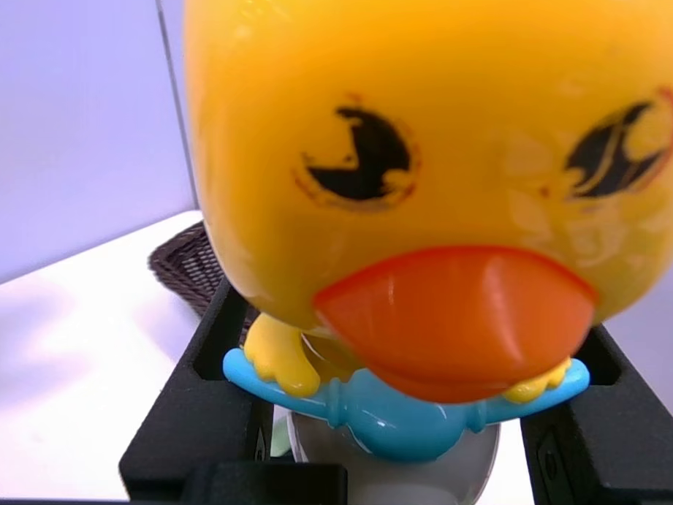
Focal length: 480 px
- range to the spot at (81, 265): 26.3 in.
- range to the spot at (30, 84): 22.7 in.
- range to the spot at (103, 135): 26.1 in.
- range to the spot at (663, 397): 14.2 in.
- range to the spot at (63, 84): 23.8 in.
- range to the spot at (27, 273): 25.4 in.
